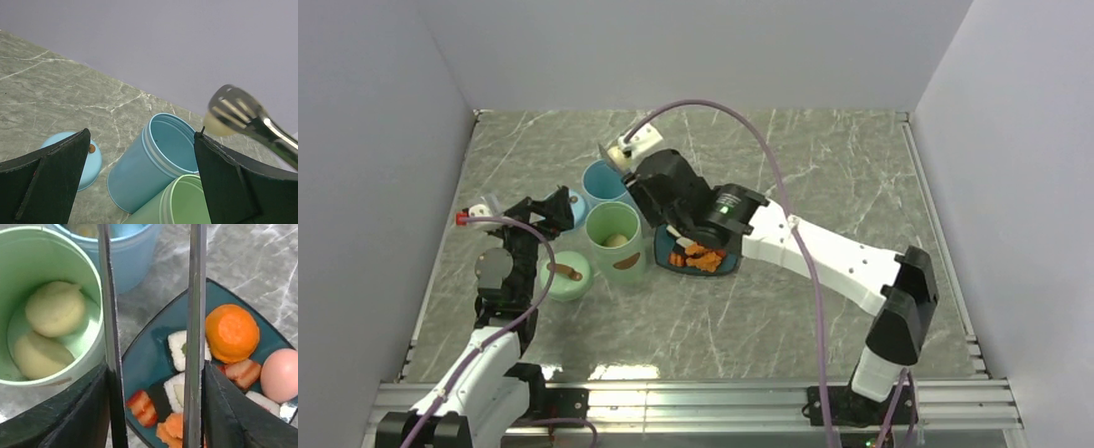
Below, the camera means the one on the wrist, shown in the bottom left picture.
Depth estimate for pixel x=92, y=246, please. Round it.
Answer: 26 cm
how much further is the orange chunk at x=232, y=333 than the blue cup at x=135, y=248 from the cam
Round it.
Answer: 9 cm
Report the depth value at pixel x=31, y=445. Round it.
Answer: 7 cm
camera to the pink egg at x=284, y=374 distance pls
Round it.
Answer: 36 cm
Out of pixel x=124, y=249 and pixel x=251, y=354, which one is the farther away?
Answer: pixel x=251, y=354
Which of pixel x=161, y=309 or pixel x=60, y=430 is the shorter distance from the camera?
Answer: pixel x=60, y=430
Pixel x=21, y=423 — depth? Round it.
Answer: 9 cm
